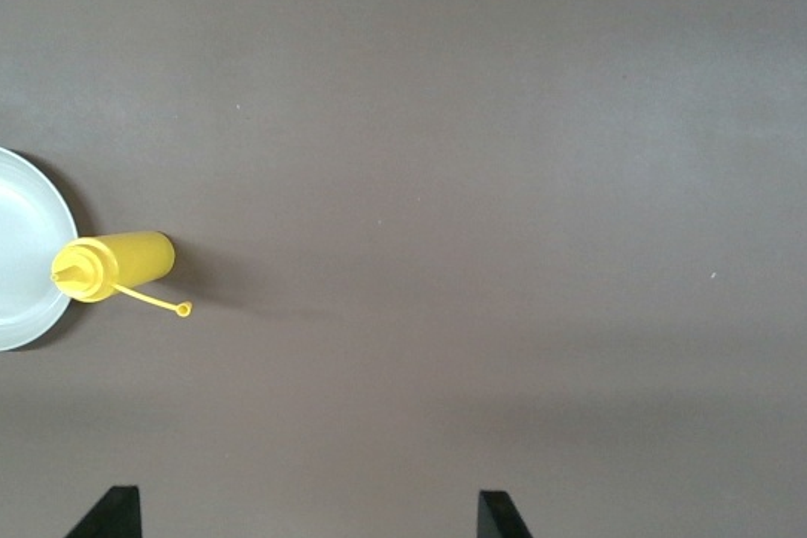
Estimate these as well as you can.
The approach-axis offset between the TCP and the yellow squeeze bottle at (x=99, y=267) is 0.26 m.
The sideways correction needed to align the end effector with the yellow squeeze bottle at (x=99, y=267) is 0.17 m to the left.
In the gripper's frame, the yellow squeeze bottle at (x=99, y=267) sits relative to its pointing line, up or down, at 0.05 m up.
